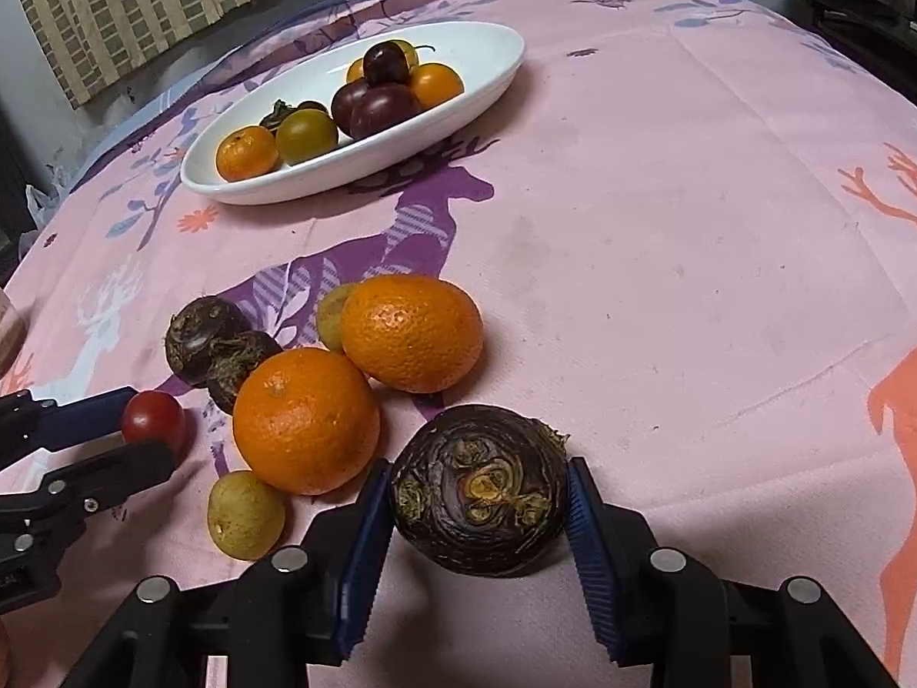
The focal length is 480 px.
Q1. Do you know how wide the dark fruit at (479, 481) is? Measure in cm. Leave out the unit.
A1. 4.1

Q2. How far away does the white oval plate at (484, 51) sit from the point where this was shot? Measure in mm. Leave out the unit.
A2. 305

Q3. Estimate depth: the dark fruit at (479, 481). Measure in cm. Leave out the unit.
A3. 10.4

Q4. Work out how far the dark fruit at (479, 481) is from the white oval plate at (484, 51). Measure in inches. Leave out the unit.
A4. 12.8

